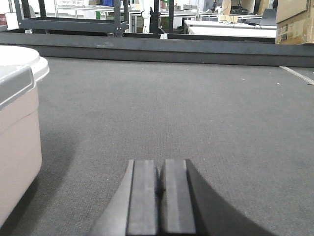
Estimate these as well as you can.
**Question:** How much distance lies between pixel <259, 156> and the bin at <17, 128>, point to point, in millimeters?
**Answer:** 328 millimeters

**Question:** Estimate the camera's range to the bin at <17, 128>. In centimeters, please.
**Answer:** 23.3 centimeters

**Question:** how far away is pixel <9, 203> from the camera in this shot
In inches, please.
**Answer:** 9.4 inches

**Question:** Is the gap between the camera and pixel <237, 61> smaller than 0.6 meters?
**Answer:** no

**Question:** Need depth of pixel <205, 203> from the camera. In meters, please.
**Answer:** 0.079 meters

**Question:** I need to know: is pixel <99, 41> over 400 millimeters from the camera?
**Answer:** yes

